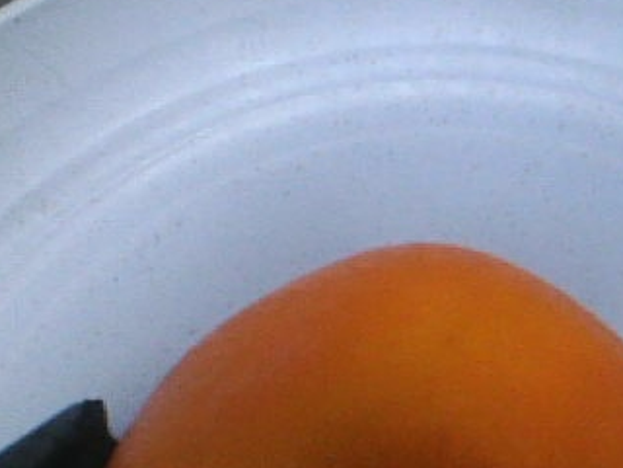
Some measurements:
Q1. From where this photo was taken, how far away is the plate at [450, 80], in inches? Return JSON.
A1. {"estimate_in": 6.9}

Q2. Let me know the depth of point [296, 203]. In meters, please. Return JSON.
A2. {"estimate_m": 0.171}

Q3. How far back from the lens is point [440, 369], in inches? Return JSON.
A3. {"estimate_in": 3.5}

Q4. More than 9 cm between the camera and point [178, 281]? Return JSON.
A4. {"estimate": true}

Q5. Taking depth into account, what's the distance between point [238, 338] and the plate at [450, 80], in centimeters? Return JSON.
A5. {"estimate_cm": 9.0}

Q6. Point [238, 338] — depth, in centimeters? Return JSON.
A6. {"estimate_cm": 10.2}

